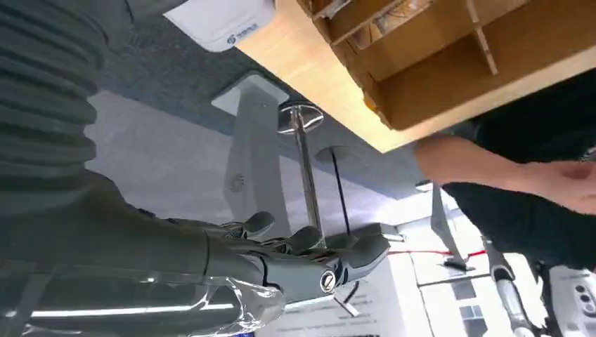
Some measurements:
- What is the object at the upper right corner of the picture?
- It is a wooden tray or box divided into compartments.
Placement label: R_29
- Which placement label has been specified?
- R_29
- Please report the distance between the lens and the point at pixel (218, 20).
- That's 0.28 m.
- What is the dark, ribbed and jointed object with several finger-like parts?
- A robotic hand.
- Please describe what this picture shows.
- The picture shows a tilted indoor view with a dark robotic hand in the foreground, a compartmented wooden box above a grey surface, and a person's arm at the right.
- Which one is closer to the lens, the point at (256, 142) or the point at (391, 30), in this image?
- The nearer one is the point at (391, 30).
